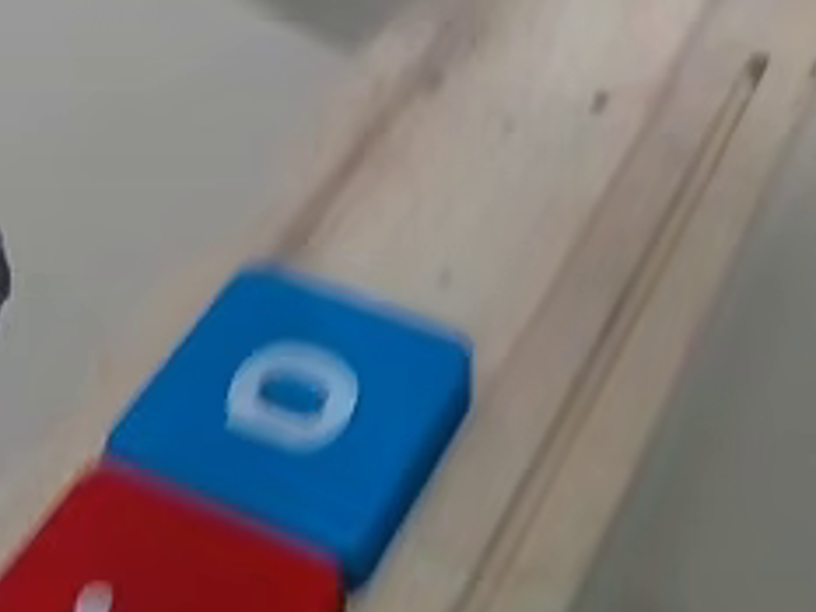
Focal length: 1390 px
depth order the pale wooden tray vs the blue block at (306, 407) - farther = pale wooden tray
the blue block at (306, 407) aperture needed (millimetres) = 32
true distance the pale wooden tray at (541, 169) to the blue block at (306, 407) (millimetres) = 54
